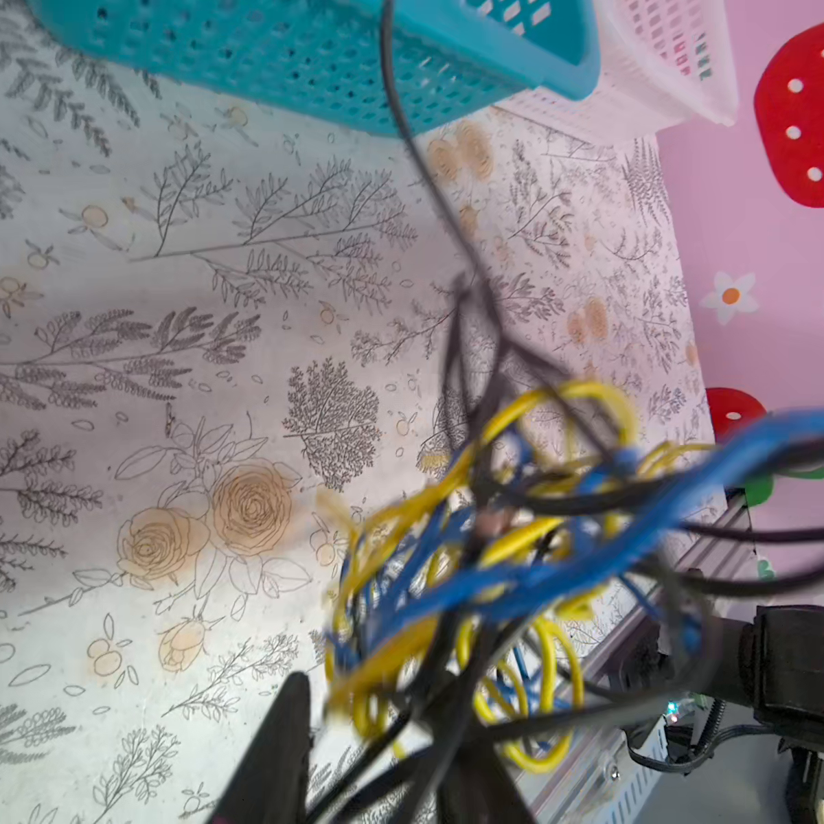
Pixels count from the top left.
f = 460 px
Should the robot shift its gripper right or left to make more space between the gripper and the white basket at x=624, y=112? -> left
What depth direction, closer to the camera or farther from it, takes the white basket at x=624, y=112 to the blue basket at x=285, y=53? -> closer
If the gripper wants to line up with the blue basket at x=285, y=53, which way should it move laterally? -> left
